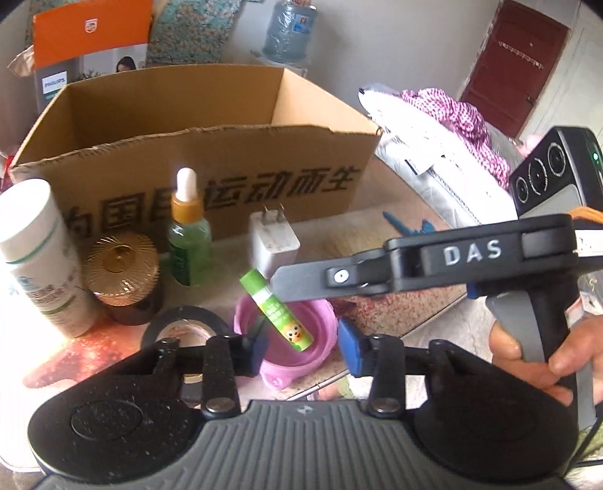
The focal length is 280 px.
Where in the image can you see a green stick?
(277,307)

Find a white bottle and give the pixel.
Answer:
[37,256]

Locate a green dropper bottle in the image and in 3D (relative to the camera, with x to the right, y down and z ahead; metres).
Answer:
(188, 241), at (-0.075, -0.011, 0.175)

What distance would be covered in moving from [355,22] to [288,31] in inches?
25.53

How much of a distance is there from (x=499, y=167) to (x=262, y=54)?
1.59 m

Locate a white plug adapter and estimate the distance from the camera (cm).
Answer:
[273,241], 20.4 cm

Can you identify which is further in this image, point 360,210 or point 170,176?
point 360,210

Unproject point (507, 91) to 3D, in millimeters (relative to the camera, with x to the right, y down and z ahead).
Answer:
(2048, -1672, 1886)

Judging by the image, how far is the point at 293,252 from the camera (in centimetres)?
20.7

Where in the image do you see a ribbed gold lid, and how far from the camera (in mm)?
(122,275), 153 mm

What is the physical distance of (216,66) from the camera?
0.992ft

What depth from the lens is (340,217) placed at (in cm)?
32.7

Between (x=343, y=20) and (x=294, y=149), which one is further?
(x=343, y=20)

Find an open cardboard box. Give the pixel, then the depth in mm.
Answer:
(211, 181), 195 mm

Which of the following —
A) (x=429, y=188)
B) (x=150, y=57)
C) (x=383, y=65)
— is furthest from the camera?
(x=383, y=65)

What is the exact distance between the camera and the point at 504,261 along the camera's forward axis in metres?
0.08

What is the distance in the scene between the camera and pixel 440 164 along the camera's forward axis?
1.722ft

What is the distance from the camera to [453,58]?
1.95 metres

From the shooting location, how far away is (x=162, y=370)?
72 millimetres

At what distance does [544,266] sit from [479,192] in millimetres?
478

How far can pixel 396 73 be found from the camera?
1.93m

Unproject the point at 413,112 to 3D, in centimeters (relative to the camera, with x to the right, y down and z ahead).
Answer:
(25.2, -33.2, 54.6)

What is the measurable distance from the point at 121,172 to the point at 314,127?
14.4cm
